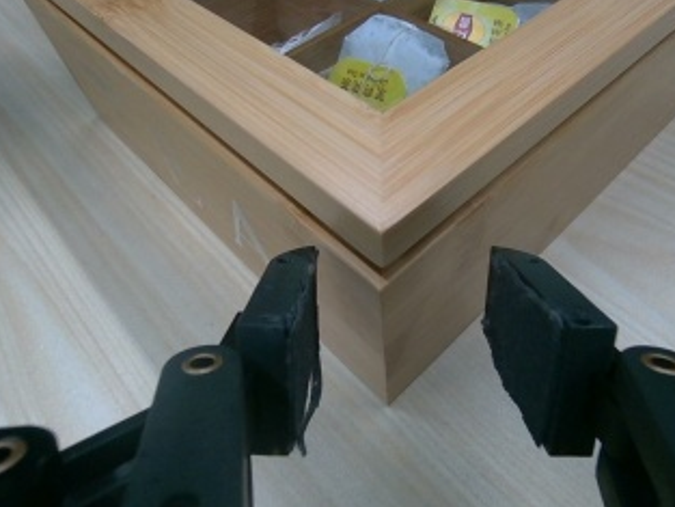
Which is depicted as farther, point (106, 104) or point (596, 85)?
point (106, 104)

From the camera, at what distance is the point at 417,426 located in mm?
150

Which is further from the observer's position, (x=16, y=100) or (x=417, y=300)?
(x=16, y=100)

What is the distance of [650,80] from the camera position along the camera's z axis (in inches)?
5.88

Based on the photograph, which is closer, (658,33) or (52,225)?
(658,33)

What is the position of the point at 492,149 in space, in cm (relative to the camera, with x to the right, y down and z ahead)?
(3.1, -2.1, 9.3)

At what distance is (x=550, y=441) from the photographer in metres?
0.07

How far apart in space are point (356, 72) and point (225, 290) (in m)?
0.10

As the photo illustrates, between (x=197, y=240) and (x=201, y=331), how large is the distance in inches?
1.76

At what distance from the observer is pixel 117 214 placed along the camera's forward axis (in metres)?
0.22

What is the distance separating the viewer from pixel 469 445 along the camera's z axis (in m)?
0.14

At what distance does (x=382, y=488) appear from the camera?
0.14m

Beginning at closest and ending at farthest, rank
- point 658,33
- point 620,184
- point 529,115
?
point 529,115 < point 658,33 < point 620,184

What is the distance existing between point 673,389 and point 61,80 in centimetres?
33.9

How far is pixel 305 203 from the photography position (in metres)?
0.10

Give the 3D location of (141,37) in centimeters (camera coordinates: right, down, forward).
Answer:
(-5.3, -5.9, 12.9)

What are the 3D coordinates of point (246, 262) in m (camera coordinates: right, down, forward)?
(-0.036, 0.003, 0.188)

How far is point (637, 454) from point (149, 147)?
197 mm

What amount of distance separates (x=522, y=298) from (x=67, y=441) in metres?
0.15

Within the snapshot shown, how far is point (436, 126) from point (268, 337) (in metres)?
0.06

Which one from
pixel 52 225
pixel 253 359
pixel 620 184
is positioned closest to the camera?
pixel 253 359

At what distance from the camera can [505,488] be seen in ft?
0.45

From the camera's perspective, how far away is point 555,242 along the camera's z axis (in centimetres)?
18.5
